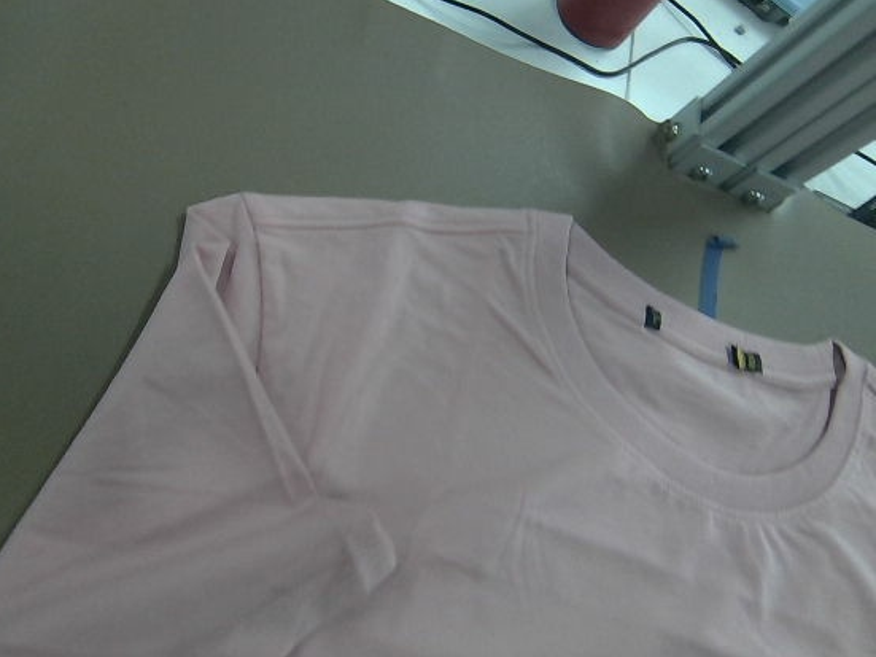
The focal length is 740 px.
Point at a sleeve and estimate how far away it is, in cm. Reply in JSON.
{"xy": [178, 552], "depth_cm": 23.5}
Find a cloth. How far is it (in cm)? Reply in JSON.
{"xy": [396, 444], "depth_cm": 27.3}
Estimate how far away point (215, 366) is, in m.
0.261
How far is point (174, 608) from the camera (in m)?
0.229
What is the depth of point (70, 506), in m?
0.230
